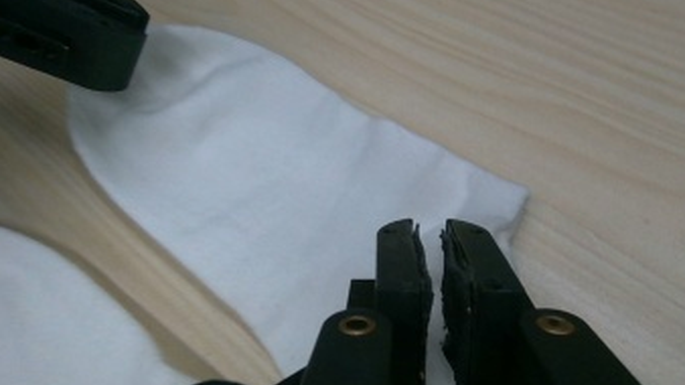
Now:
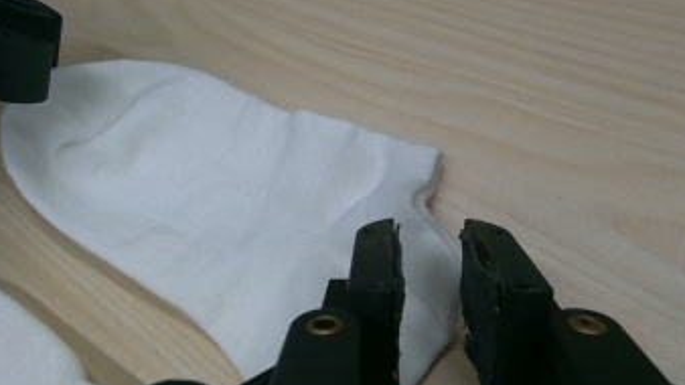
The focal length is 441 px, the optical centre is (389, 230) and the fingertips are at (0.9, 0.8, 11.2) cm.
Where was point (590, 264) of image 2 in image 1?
[677, 291]
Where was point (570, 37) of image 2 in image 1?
[657, 54]
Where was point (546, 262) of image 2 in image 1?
[632, 285]
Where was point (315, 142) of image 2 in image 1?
[396, 157]
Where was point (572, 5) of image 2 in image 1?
[660, 20]
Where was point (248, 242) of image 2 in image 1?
[312, 251]
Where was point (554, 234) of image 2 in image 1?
[640, 257]
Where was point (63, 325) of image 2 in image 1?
[132, 302]
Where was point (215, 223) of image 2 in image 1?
[283, 222]
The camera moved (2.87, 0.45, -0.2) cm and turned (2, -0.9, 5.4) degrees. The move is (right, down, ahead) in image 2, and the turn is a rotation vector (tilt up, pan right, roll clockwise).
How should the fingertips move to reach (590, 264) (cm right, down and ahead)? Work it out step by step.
In image 1: (677, 291)
Lens distortion: small
Without the rotation = (677, 291) rotated by (-2, 0.9, -5.4) degrees = (694, 279)
Parallax in x = 694 - 590 = 104 px
Pixels from centre = 694 - 389 = 305 px
Depth = (focal length * move right - pixels from centre * move ahead) / parallax = (441 * 2.87 - 305 * (-0.2)) / 104 = (1265.67 - (-61)) / 104 = 1326.67 / 104 = 12.8 cm
Right of the camera = (x - centre x) * depth / focal length = (590 - 389) * 12.8 / 441 = 5.8 cm
Down from the camera = (y - centre y) * depth / focal length = (264 - 230) * 12.8 / 441 = 1.0 cm
Offset = (right, down, depth) - fingertips = (5.8, 1.0, 12.8) - (0.9, 0.8, 11.2) = (4.9, 0.2, 1.6) cm
If I closed now, would that point be between the fingertips? maybe
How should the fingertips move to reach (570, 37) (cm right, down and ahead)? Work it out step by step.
In image 1: (657, 54)
Lens distortion: small
Without the rotation = (657, 54) rotated by (-2, 0.9, -5.4) degrees = (646, 46)
Parallax in x = 646 - 570 = 76 px
Pixels from centre = 646 - 389 = 257 px
Depth = (focal length * move right - pixels from centre * move ahead) / parallax = (441 * 2.87 - 257 * (-0.2)) / 76 = (1265.67 - (-51.4)) / 76 = 1317.07 / 76 = 17.3 cm
Right of the camera = (x - centre x) * depth / focal length = (570 - 389) * 17.3 / 441 = 7.1 cm
Down from the camera = (y - centre y) * depth / focal length = (37 - 230) * 17.3 / 441 = -7.6 cm
Offset = (right, down, depth) - fingertips = (7.1, -7.6, 17.3) - (0.9, 0.8, 11.2) = (6.2, -8.4, 6.1) cm
If I closed now, would that point be between the fingertips? no
